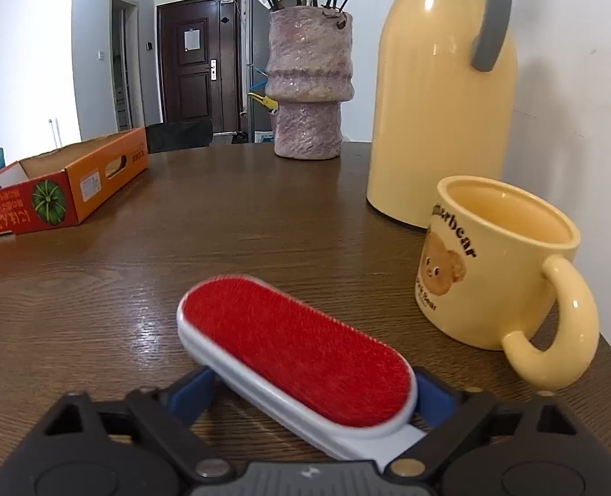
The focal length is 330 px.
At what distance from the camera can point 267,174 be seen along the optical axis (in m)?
0.441

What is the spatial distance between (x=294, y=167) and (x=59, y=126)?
2.873 metres

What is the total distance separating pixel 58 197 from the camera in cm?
30.3

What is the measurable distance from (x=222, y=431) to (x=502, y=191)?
0.227 meters

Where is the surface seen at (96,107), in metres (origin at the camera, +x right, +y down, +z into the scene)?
(-1.953, -1.394, 2.494)

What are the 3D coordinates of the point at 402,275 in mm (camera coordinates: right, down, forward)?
(70, 19, 236)

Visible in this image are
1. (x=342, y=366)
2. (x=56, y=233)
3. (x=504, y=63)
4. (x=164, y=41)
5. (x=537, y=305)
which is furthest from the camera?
(x=164, y=41)

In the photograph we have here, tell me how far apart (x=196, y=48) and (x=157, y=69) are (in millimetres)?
608

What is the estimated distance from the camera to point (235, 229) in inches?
11.77

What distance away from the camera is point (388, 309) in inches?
8.03

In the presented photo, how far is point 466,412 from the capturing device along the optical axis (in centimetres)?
7.1

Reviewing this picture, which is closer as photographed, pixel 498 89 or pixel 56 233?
pixel 498 89

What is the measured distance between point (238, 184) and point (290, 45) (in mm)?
214

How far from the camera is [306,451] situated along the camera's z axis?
12.2 centimetres

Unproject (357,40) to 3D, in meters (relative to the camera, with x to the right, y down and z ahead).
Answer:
(0.196, -0.825, 1.114)

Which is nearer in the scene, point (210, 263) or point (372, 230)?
point (210, 263)

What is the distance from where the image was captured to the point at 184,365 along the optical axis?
0.163 metres

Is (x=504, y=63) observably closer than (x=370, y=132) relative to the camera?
Yes

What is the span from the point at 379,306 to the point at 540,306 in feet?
0.332

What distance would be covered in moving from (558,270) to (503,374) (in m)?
0.069

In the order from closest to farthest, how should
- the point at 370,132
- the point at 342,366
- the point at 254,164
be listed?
the point at 342,366 → the point at 254,164 → the point at 370,132

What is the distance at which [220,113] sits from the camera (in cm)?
436.0

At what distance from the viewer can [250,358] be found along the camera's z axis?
12.0 centimetres
